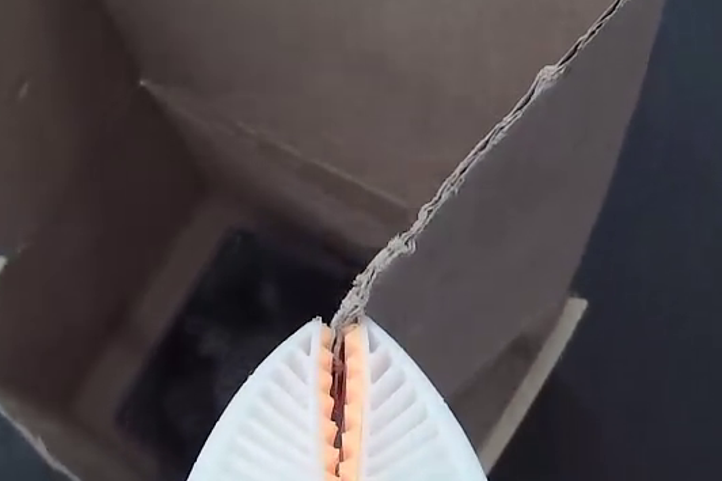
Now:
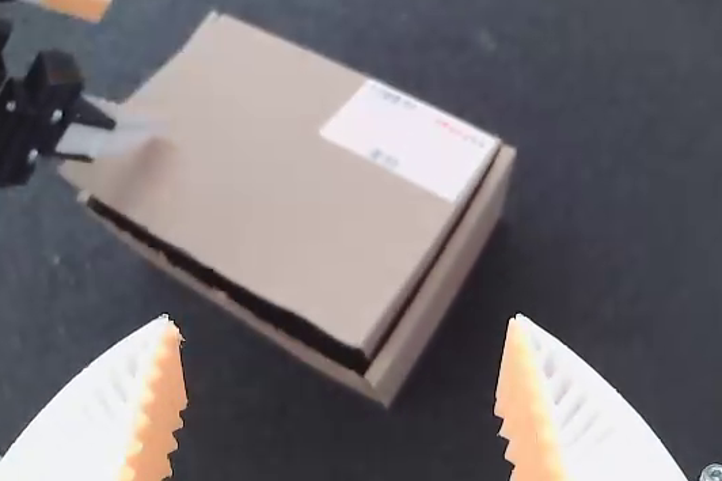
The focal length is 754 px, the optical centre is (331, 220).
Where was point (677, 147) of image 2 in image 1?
out of view
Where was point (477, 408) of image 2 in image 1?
out of view
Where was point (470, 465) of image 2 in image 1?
out of view
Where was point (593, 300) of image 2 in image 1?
[673, 479]
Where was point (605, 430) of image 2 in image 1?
on the gripper
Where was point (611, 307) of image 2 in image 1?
out of view
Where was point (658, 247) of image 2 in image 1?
out of view
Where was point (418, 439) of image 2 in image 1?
out of view
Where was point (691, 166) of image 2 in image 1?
out of view
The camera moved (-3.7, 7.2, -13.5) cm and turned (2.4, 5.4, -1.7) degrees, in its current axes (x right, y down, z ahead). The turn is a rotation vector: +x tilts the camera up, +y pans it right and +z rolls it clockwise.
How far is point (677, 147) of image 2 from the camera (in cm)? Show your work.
In image 1: out of view, so can't triangulate
Depth: about 41.7 cm
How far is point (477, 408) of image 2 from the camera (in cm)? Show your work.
In image 1: out of view, so can't triangulate
Depth: about 38.1 cm
